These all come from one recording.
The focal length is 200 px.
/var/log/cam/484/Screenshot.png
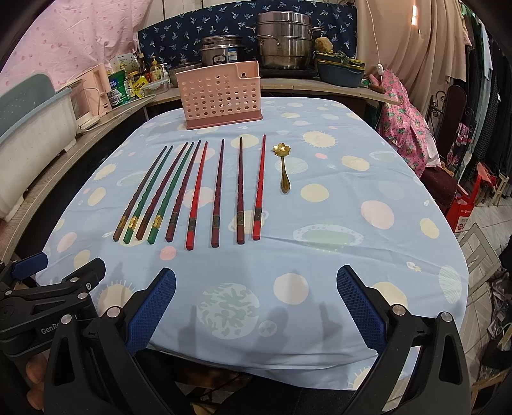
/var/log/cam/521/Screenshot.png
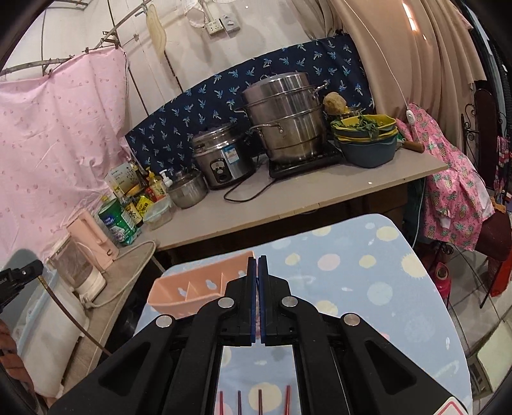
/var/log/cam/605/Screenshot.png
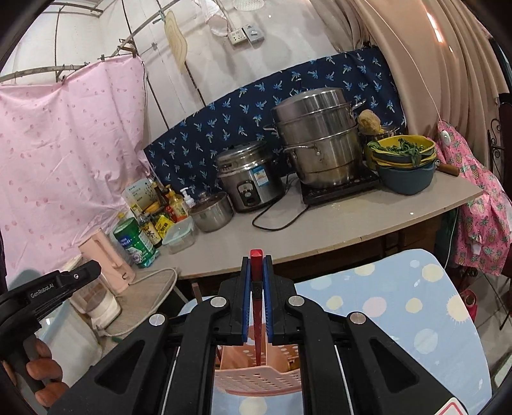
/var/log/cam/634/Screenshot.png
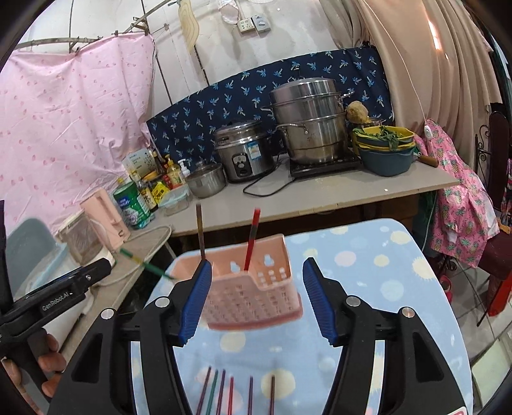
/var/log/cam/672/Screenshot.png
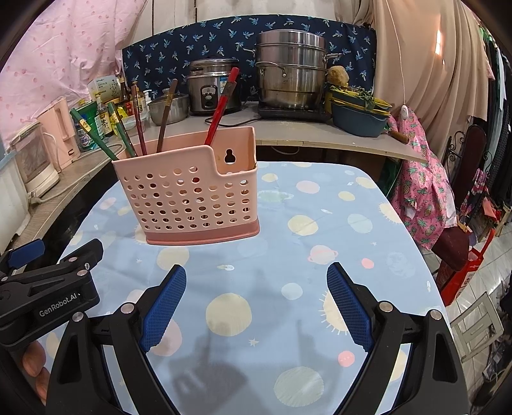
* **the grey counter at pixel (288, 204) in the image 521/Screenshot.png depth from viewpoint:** 57 cm
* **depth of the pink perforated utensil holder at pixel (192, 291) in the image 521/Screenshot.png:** 30 cm
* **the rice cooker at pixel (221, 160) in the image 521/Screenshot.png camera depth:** 79 cm
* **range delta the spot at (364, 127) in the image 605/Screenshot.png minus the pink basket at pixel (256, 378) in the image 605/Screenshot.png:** 44 cm
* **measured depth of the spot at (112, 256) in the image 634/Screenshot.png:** 54 cm
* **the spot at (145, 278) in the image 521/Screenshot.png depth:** 64 cm
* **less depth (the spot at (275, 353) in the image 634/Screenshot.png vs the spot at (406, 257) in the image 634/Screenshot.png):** the spot at (275, 353) in the image 634/Screenshot.png
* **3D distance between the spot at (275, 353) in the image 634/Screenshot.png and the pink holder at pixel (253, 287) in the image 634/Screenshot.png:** 13 cm
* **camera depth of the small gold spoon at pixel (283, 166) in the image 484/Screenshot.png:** 29 cm
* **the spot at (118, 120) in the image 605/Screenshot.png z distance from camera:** 81 cm
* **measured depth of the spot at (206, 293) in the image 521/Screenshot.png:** 32 cm
